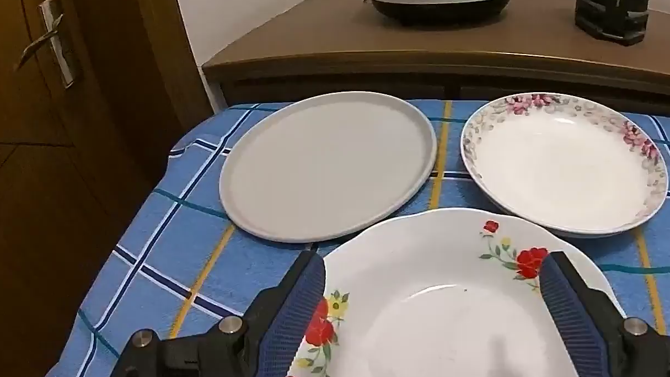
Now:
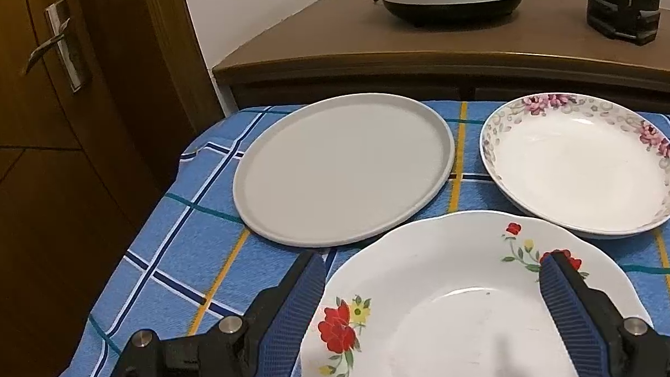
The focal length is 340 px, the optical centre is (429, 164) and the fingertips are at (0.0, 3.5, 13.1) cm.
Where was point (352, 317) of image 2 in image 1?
[330, 311]
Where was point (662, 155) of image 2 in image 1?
[644, 156]
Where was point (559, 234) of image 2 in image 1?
[537, 232]
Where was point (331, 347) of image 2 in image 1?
[309, 340]
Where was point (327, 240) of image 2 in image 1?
[309, 236]
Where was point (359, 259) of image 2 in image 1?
[338, 255]
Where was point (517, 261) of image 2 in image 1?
[494, 258]
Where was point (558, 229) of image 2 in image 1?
[536, 228]
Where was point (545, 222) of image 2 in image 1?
[523, 220]
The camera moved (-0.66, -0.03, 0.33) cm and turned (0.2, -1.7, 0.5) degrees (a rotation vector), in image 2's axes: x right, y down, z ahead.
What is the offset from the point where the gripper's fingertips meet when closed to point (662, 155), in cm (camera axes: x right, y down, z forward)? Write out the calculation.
Match in image 1: (644, 156)
Lens distortion: too large to triangulate
Depth ≈ 24.5 cm
Right of the camera ≈ 20.2 cm
Down from the camera ≈ -0.7 cm
From the fingertips = (right, down, depth) − fingertips = (20.2, -0.7, 24.5) − (0.0, 3.5, 13.1) = (20.2, -4.2, 11.4) cm
Is that point where the fingertips would close? no
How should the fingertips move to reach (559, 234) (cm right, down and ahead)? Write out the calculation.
Match in image 1: (537, 232)
Lens distortion: too large to triangulate
Depth ≈ 18.8 cm
Right of the camera ≈ 7.7 cm
Down from the camera ≈ 4.1 cm
From the fingertips = (right, down, depth) − fingertips = (7.7, 4.1, 18.8) − (0.0, 3.5, 13.1) = (7.7, 0.6, 5.7) cm
Is that point where the fingertips would close? no
